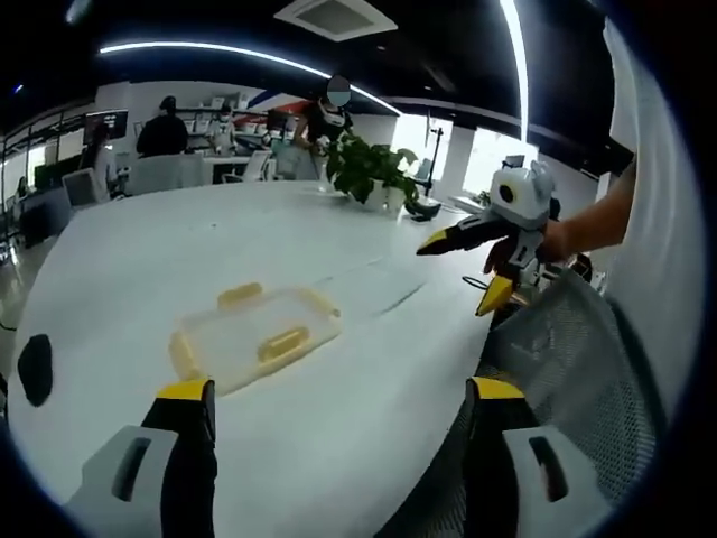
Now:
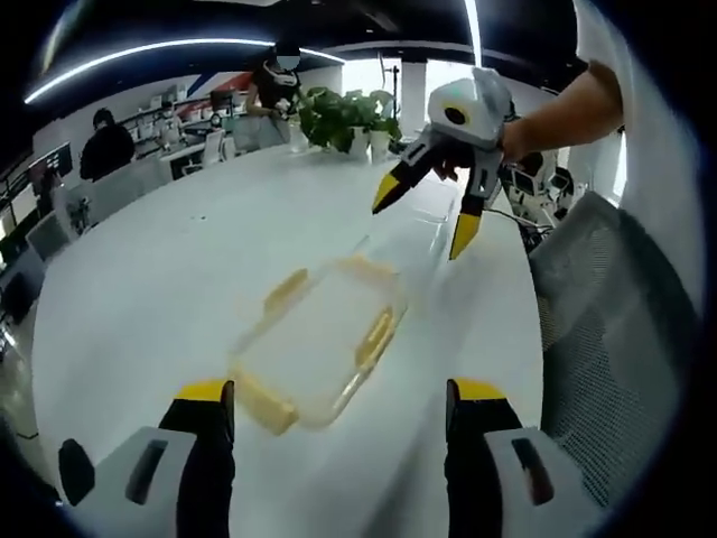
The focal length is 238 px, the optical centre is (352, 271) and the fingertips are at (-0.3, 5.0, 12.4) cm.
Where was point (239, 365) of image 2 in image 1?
[181, 334]
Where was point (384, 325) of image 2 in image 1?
[293, 339]
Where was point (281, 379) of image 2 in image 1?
[207, 354]
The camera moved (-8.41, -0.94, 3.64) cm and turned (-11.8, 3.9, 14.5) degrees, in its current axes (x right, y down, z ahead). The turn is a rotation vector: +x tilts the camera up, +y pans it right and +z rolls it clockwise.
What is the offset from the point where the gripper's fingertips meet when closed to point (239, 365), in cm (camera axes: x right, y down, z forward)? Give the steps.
Same point in image 1: (181, 334)
Lens distortion: too large to triangulate
Depth ≈ 17.9 cm
Right of the camera ≈ -9.9 cm
Down from the camera ≈ 8.2 cm
From the fingertips = (right, down, depth) - fingertips = (-9.9, 8.2, 17.9) - (-0.3, 5.0, 12.4) = (-9.6, 3.2, 5.5) cm
Between the fingers? no
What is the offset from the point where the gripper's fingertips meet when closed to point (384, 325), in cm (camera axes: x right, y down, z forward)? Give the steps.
Same point in image 1: (293, 339)
Lens distortion: small
Corrected for the turn = (293, 339) rotated by (11.8, -3.9, -14.5) degrees = (291, 304)
Parallax in x = 291 - 384 = -93 px
Pixels from centre = 291 - 352 = -61 px
Depth = (focal length · move right - pixels from centre · move ahead) / parallax = (238 · (-8.41) - (-61) · 3.64) / (-93) = (-2001.58 - (-222.04)) / (-93) = -1779.54 / (-93) = 19.1 cm
Right of the camera = (x - centre x) · depth / focal length = (384 - 352) · 19.1 / 238 = 2.6 cm
Down from the camera = (y - centre y) · depth / focal length = (325 - 271) · 19.1 / 238 = 4.3 cm
From the fingertips = (right, down, depth) - fingertips = (2.6, 4.3, 19.1) - (-0.3, 5.0, 12.4) = (2.9, -0.7, 6.7) cm
Between the fingers? no
